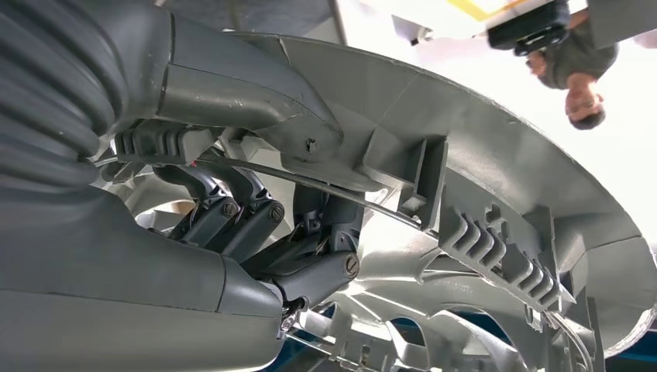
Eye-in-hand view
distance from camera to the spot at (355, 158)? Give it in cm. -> 13.0 centimeters
